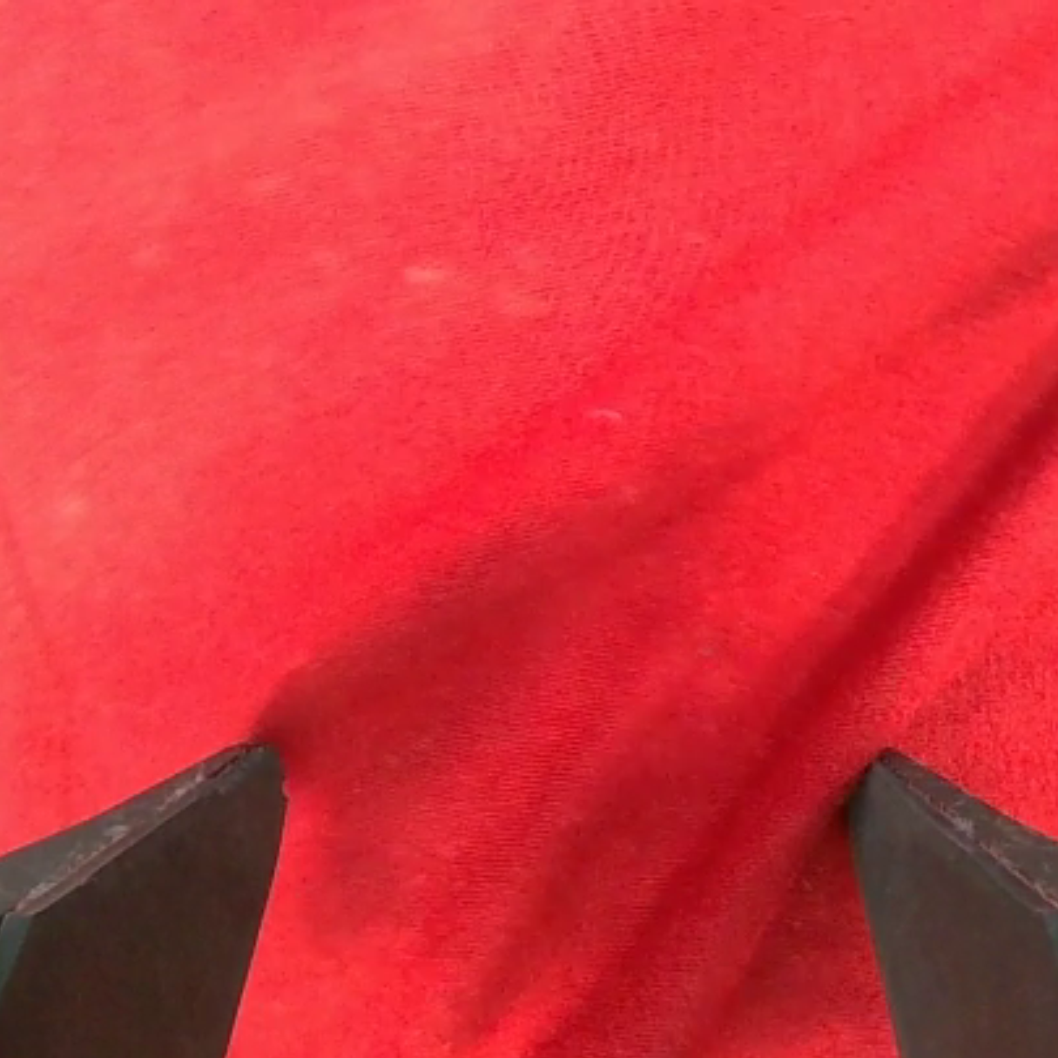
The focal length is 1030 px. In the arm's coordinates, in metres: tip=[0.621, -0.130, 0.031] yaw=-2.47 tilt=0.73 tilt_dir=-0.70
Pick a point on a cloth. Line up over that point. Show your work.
Cloth: pixel (583, 419)
Where the gripper would land: (560, 753)
Gap right in the image ≈ 0.005 m
Gap up in the image ≈ 0.047 m
Image right, in the arm's axes = (cos(yaw), sin(yaw)) = (cos(-2.47), sin(-2.47)) = (-0.783, -0.622)
Image up, in the arm's axes = (-sin(yaw), cos(yaw)) = (0.622, -0.783)
Move = gap right × image right + gap up × image up = 0.005 × (-0.783, -0.622) + 0.047 × (0.622, -0.783) = (0.025, -0.040) m
Goal = tip + move = (0.621, -0.130) + (0.025, -0.040) = (0.646, -0.170) m
Distance to move = √(0.025² + (-0.040)²) = 0.047 m
Lined up already (within 0.02 m)? 0.047 ≥ 0.02, so no
